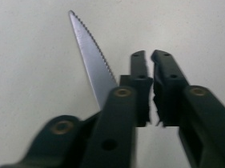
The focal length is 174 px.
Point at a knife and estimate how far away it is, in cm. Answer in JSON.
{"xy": [90, 54], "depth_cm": 13.8}
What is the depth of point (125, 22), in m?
0.145
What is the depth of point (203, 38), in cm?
15.6
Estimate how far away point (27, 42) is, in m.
0.131
